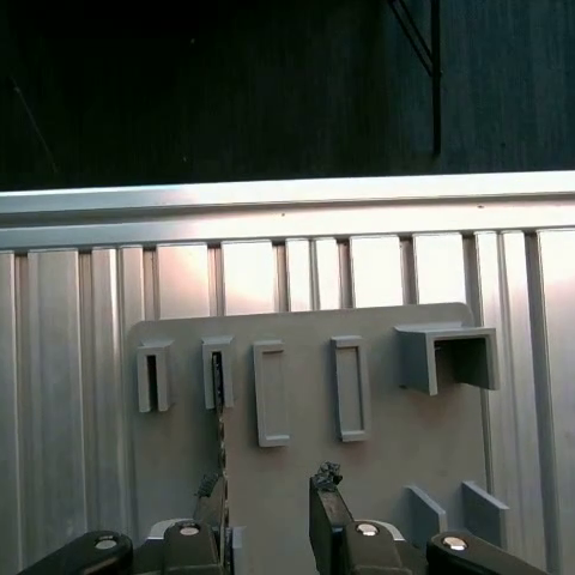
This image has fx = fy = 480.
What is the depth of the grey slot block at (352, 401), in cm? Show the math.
Physical size ≈ 5.9 cm
Endpoints: (348, 337), (356, 441)
Apparent size = √((356 − 348)² + (441 − 337)²) = 104 px
Distance = focal length × physical size ÷ apparent size = 480 × 5.9 ÷ 104 = 27.2 cm
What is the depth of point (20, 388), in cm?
28.6
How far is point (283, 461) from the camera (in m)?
0.280
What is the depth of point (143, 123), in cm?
112.6
